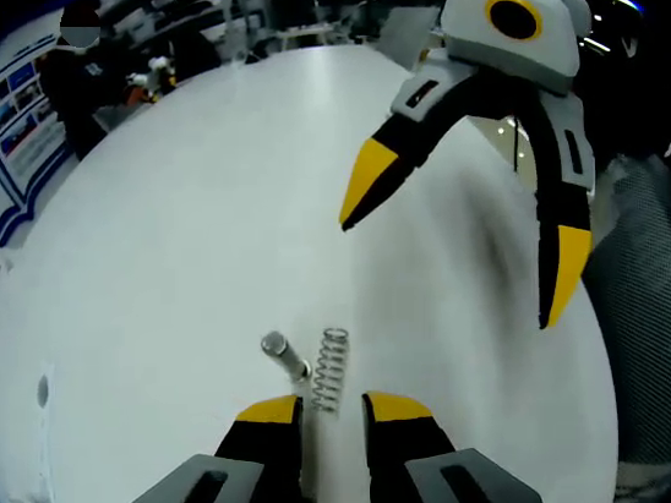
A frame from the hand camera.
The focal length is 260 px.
Of the spot at (258, 398) and the spot at (114, 299), the camera is farther from the spot at (114, 299).
The spot at (500, 415) sits 11.6 centimetres from the camera.
Seen from the camera, the spot at (185, 368) lies at a depth of 14.9 centimetres.
The distance of the spot at (372, 316) from the spring near (328, 370) is about 4.6 centimetres.
